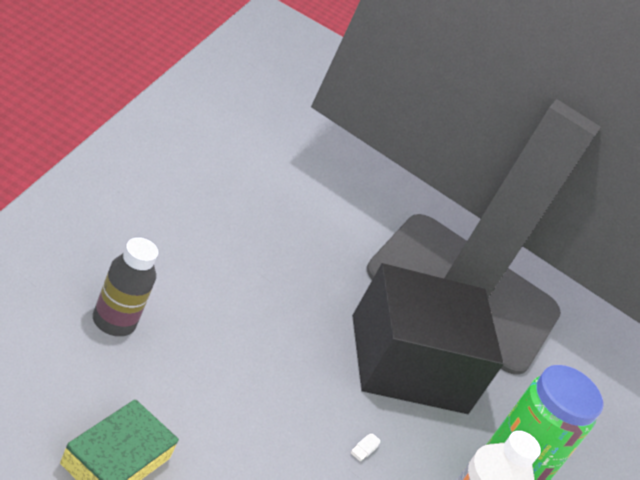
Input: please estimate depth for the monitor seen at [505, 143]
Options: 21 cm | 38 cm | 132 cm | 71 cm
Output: 132 cm
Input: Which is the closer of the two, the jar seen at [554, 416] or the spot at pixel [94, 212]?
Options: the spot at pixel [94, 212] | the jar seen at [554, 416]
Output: the jar seen at [554, 416]
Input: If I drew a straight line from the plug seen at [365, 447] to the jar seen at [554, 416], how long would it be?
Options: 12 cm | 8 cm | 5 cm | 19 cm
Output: 19 cm
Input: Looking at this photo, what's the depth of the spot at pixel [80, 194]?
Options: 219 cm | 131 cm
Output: 131 cm
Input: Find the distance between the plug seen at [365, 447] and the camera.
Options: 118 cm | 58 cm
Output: 118 cm
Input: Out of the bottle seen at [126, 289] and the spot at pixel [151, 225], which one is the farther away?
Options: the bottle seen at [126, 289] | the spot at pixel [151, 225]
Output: the spot at pixel [151, 225]
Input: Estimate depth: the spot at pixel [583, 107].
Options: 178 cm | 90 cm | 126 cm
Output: 126 cm
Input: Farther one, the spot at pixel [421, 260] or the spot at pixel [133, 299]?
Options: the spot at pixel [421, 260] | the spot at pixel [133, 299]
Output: the spot at pixel [421, 260]
